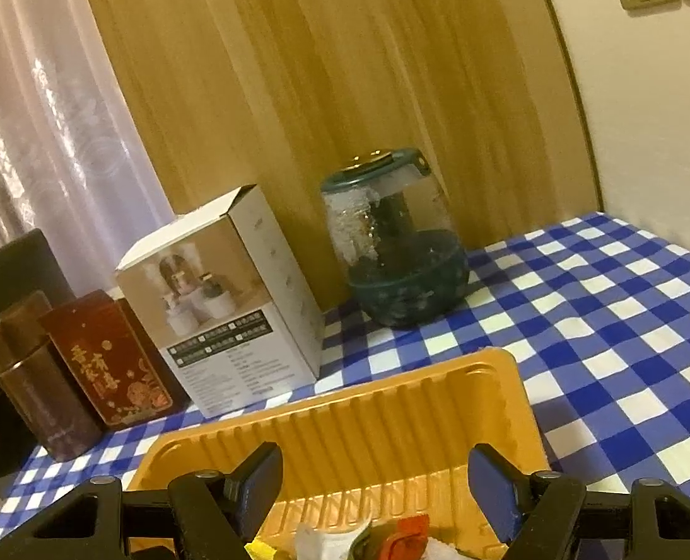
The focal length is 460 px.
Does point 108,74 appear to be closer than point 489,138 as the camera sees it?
No

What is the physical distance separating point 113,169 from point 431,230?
1.24 metres

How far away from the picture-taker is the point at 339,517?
27.7 cm

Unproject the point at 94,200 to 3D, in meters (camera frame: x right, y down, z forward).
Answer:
(-0.792, -0.273, 1.332)

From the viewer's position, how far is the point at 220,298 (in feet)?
1.35

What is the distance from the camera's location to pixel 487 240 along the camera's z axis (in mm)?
567

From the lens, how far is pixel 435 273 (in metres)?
0.44

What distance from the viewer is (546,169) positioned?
540mm

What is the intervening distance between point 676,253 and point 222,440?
17.77 inches

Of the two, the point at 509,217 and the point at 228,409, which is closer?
the point at 228,409

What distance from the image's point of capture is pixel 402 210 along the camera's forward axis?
1.391 feet

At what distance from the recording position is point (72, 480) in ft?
1.44

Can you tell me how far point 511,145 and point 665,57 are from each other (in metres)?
0.23

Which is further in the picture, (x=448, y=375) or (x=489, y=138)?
(x=489, y=138)

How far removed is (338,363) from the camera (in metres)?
0.46

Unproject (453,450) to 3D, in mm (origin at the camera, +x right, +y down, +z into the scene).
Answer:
(68, 106, 276)

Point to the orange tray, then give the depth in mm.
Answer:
(409, 407), 278 mm

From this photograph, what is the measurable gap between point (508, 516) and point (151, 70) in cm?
54.7
